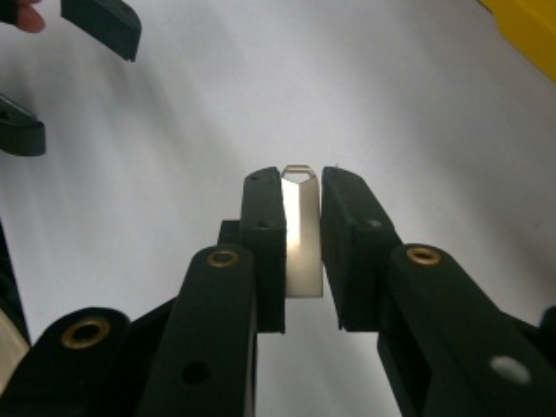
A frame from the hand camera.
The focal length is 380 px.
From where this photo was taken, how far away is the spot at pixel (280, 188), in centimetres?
9.4 centimetres
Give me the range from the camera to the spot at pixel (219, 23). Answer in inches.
9.2 inches
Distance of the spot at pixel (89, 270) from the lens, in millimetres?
209 millimetres
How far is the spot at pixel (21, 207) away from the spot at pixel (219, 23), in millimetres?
169 millimetres
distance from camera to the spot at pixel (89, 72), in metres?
0.250 metres
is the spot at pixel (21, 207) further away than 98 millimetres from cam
yes
